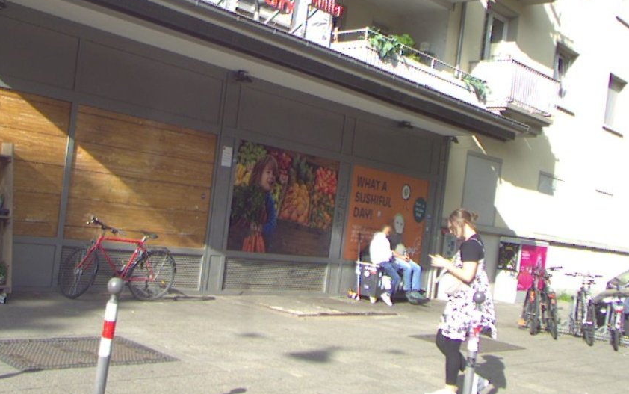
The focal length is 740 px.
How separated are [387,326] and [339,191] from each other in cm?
346

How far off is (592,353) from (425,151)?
17.8 feet

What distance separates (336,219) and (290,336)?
5288 mm

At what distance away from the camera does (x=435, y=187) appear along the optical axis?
16587 mm

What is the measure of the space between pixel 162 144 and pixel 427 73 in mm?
5846

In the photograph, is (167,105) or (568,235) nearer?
(167,105)

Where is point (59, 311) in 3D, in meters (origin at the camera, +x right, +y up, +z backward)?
(-2.93, -1.27, -8.13)

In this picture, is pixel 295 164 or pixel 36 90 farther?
pixel 295 164

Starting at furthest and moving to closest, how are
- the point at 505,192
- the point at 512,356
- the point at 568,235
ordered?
the point at 568,235
the point at 505,192
the point at 512,356

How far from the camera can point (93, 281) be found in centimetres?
896

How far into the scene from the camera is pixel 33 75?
29.1ft

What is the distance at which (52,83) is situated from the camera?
910 centimetres

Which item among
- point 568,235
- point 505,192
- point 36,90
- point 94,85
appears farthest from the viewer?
point 568,235

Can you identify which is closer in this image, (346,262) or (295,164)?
(295,164)

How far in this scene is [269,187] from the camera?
40.9 ft

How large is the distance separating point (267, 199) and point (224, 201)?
100 cm

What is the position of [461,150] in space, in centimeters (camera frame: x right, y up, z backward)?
(326, 100, -1759)

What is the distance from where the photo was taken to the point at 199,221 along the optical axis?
1129cm

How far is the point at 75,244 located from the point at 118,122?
174 centimetres

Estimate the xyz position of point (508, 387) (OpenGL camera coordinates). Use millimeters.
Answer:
(2007, -1940, -8214)

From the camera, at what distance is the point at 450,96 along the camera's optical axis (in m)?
15.1

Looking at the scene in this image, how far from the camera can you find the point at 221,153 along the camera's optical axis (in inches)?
454

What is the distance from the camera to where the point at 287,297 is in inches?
502
